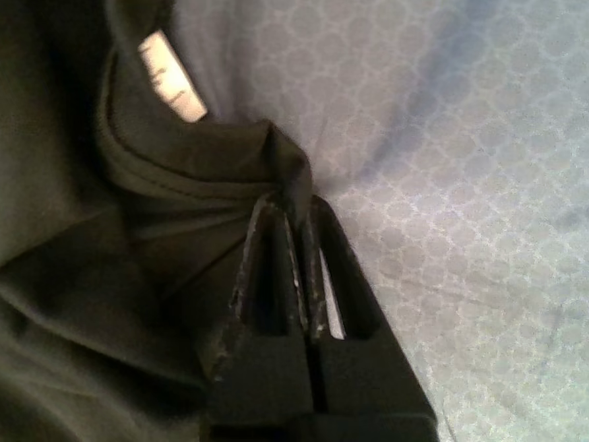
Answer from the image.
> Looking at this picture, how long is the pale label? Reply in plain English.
It measures roughly 23 mm.
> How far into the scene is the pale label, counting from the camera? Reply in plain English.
The camera is 105 mm from the pale label.
